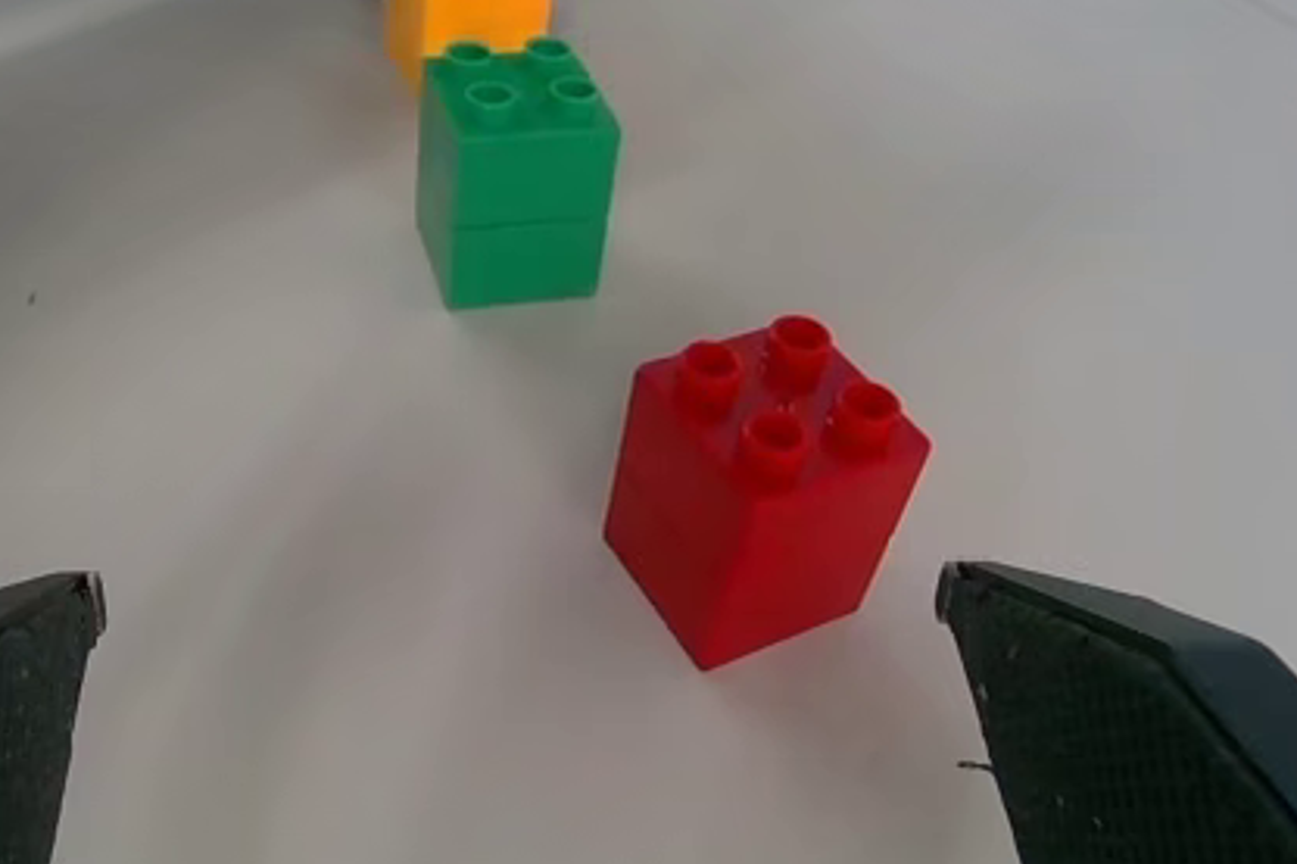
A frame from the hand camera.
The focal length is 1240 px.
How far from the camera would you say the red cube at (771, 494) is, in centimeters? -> 16.9
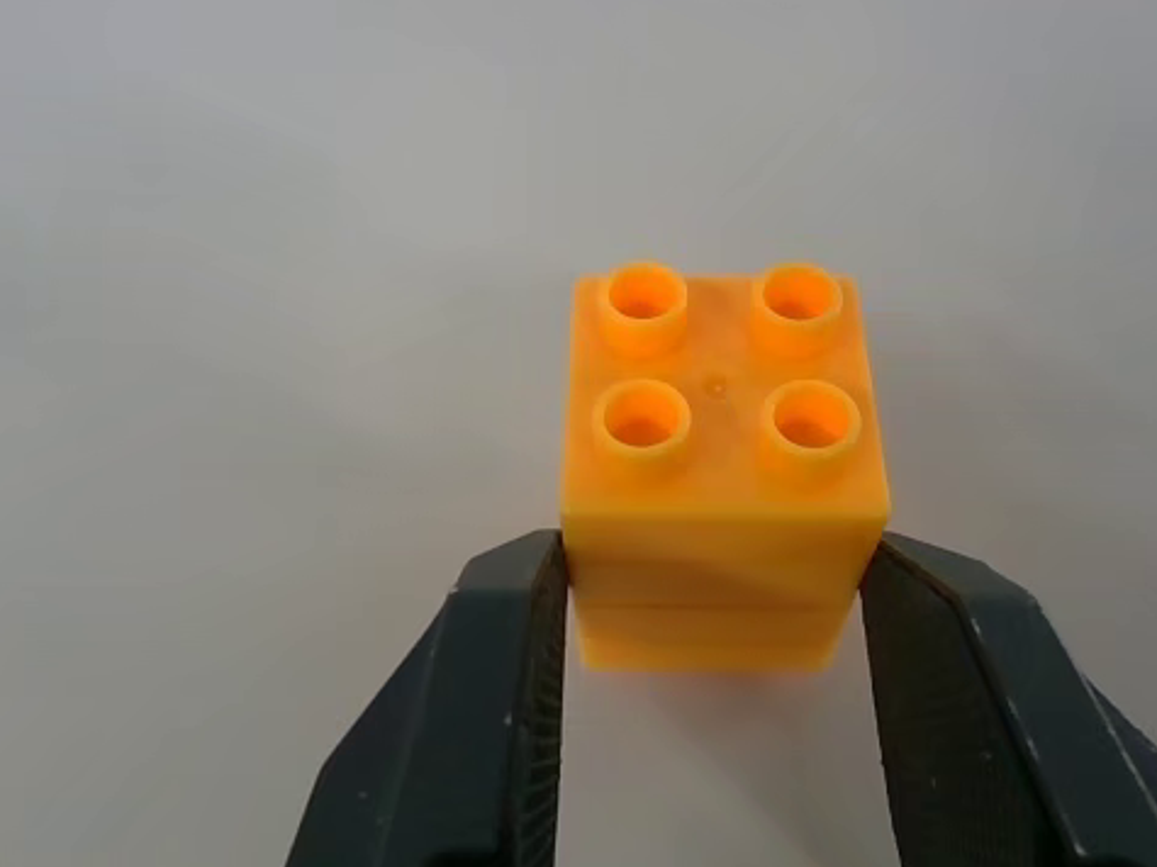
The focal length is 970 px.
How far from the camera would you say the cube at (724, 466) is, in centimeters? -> 9.3
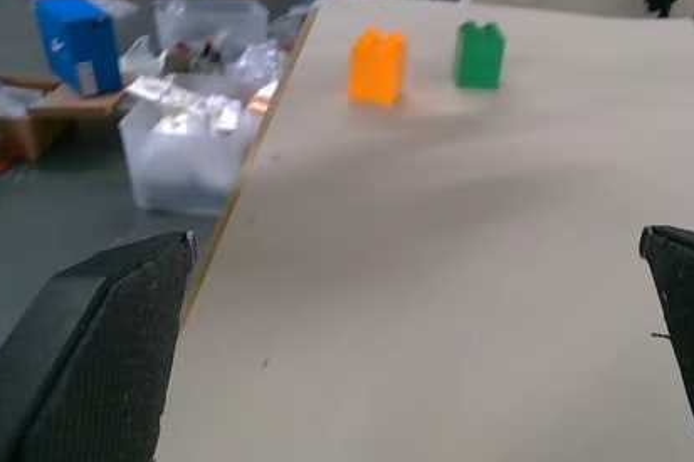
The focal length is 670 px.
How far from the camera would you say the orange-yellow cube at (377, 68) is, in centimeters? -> 43.9
